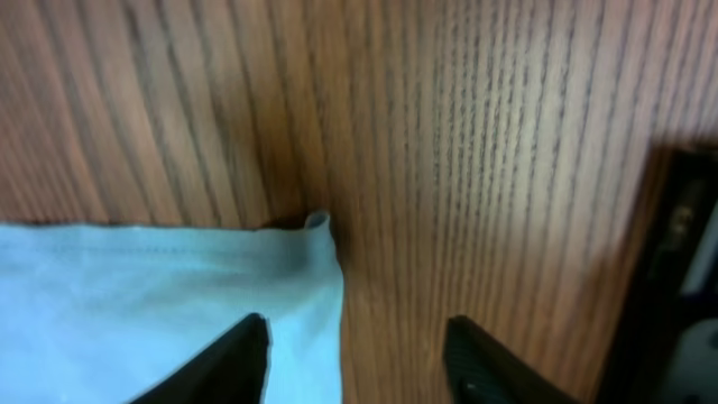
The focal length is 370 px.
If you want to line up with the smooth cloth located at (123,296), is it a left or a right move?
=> left
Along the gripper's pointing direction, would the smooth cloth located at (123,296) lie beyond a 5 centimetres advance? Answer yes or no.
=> no
